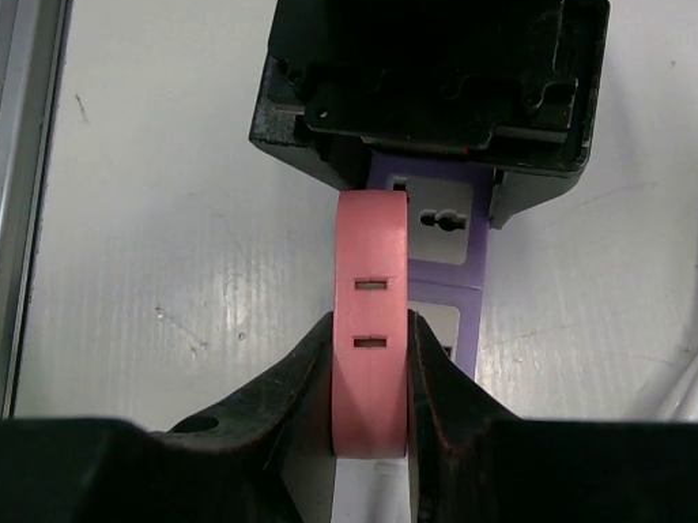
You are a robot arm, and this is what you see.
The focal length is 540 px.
1. Tell me: point column 391, row 252 or point column 170, row 188, which is nearer the camera?
point column 391, row 252
2. Taking depth into account, what's the distance between point column 408, row 361 and point column 128, row 93? In cm, please. No need to be exact. Spell it out.
twenty-two centimetres
3. For point column 128, row 93 and point column 408, row 361, whose distance to the camera is larger?
point column 128, row 93
4. How far is point column 225, row 244 from where the picture was taken? In cm, please. No need to be exact. Spell it out.
twenty-four centimetres
